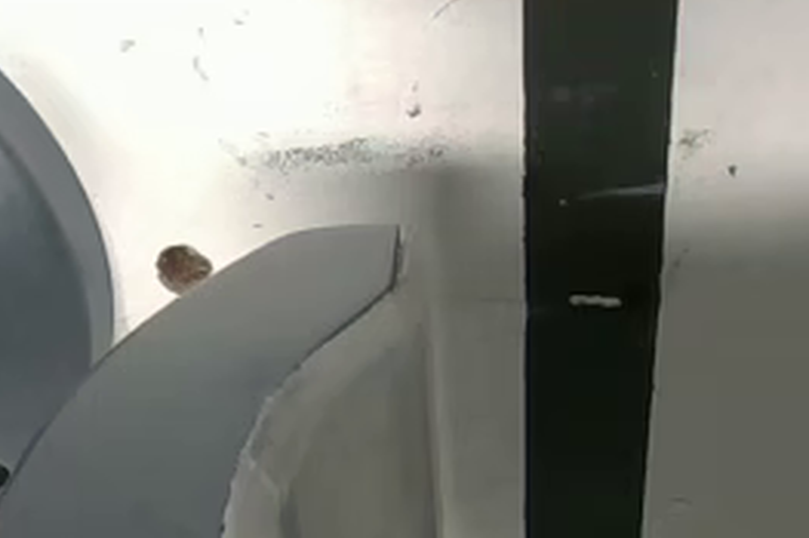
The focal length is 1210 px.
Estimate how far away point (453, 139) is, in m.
0.168
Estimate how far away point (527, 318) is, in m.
0.184
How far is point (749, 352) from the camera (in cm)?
18.4
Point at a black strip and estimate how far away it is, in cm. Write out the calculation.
Pixel: (598, 167)
Edge pixels: (524, 156), (669, 156)
Apparent size = 669 - 524 = 145 px
Real size ~ 2.0 cm
Depth = focal length * real size / apparent size = 1210 * 2.0 / 145 = 16.7 cm
